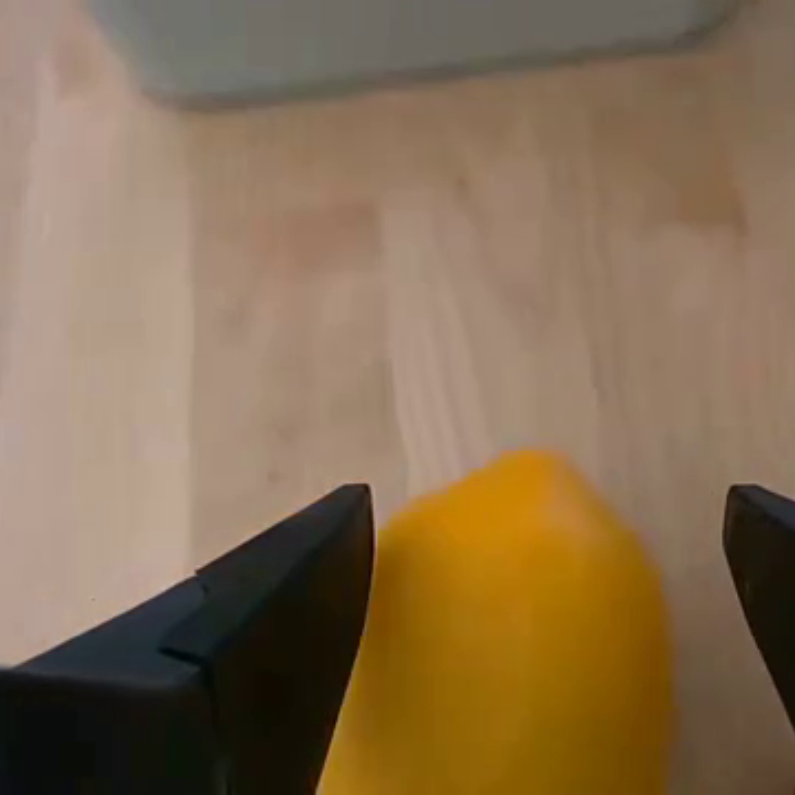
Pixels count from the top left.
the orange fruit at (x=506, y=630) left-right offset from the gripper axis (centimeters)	left by 0.7
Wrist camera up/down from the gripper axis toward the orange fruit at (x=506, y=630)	down
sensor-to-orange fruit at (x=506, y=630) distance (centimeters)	10.6
